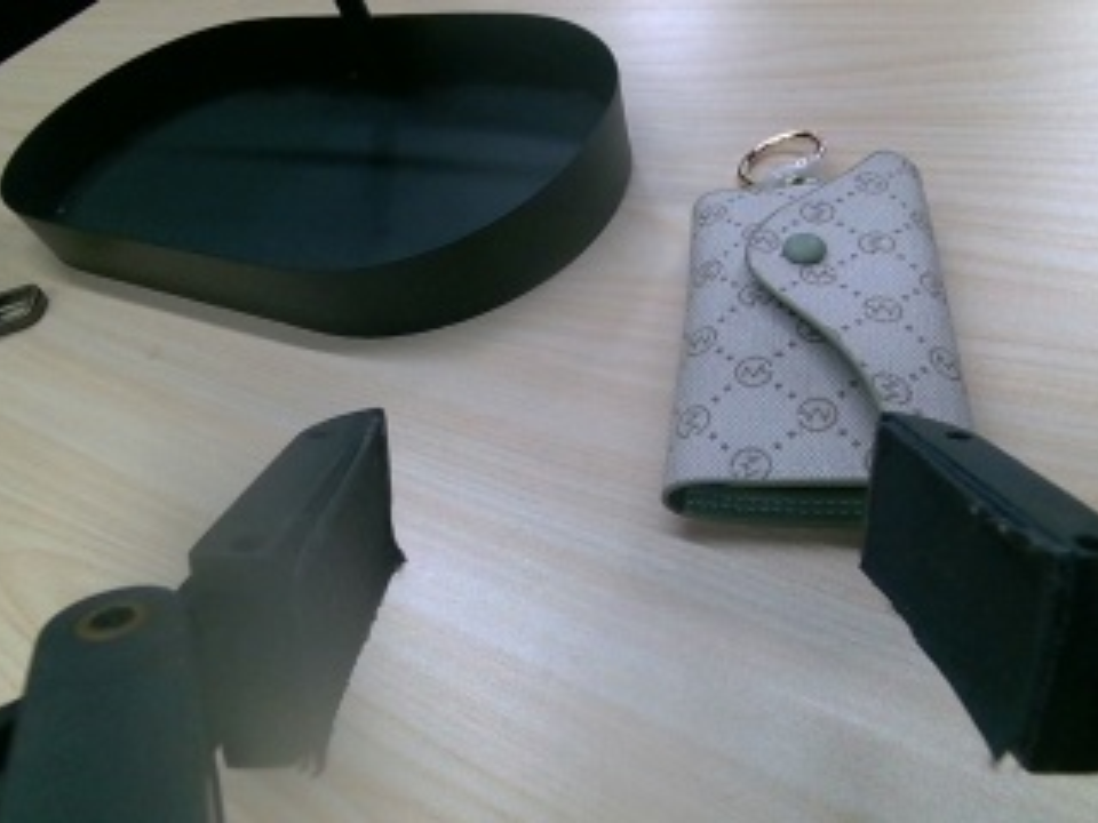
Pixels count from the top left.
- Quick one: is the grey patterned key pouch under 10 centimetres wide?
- yep
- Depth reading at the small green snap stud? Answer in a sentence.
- The z-distance from the camera to the small green snap stud is 18.4 centimetres.
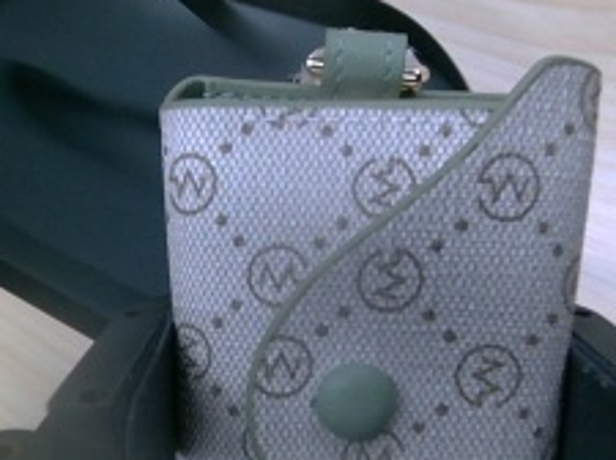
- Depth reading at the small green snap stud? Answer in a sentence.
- The z-distance from the camera to the small green snap stud is 7.6 centimetres.
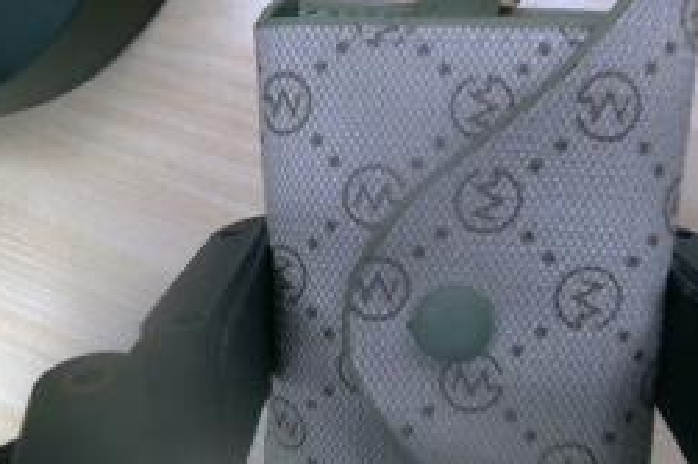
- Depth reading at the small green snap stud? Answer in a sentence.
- The z-distance from the camera to the small green snap stud is 7.6 centimetres.
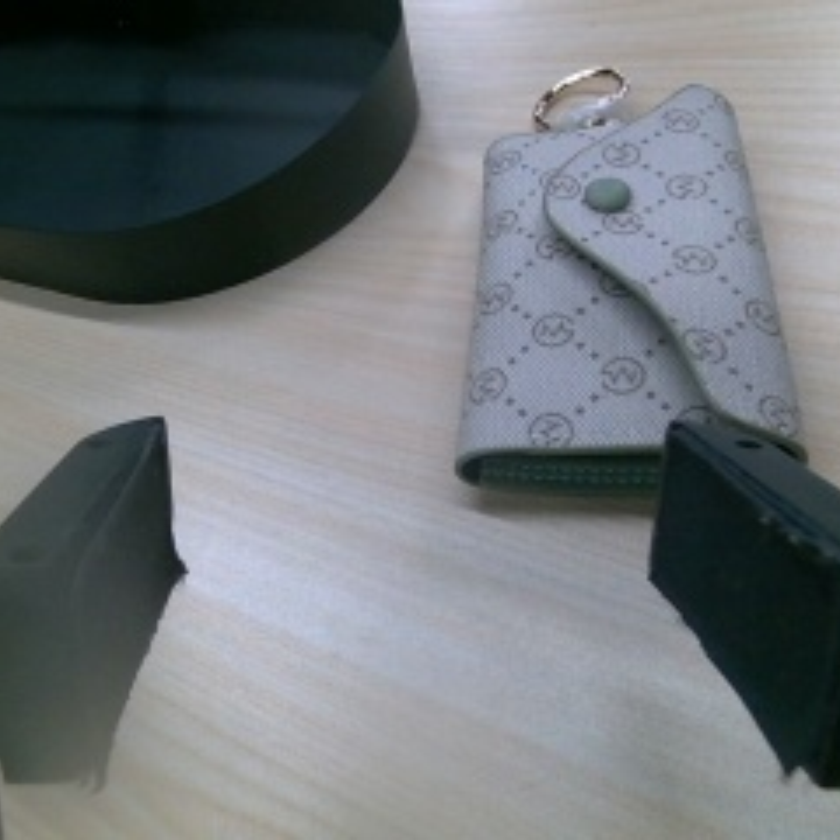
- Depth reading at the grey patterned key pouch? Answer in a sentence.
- The z-distance from the camera to the grey patterned key pouch is 15.6 centimetres.
